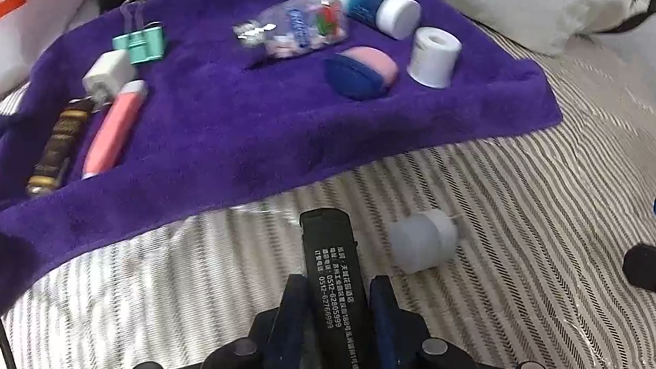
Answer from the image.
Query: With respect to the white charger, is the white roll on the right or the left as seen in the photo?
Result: right
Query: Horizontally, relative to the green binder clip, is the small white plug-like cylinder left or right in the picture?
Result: right
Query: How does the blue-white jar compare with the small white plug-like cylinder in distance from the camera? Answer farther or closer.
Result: farther
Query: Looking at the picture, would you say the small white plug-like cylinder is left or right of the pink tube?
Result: right
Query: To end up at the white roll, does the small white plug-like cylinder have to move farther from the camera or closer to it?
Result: farther
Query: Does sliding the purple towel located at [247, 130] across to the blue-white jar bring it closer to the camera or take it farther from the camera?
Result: farther
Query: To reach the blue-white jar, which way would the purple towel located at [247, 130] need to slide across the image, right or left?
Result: right
